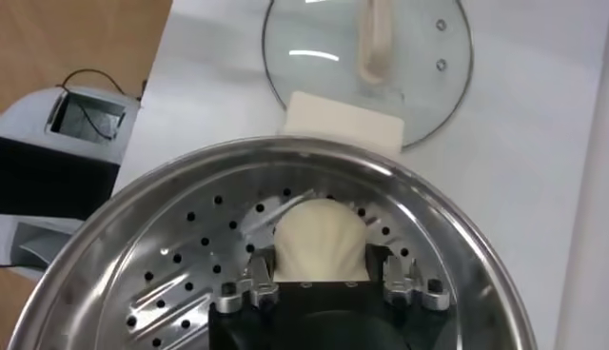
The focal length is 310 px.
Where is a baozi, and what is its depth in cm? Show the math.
Location: (319, 240)
Endpoints: (274, 241), (367, 239)
Apparent size = sqrt((367 - 274)^2 + (241 - 239)^2) = 93 px
True size: about 6.8 cm
Distance from the camera = focal length * true size / apparent size = 310 * 6.8 / 93 = 22.7 cm
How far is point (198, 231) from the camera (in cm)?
24.3
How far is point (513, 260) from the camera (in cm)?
40.5
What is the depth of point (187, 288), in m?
0.24
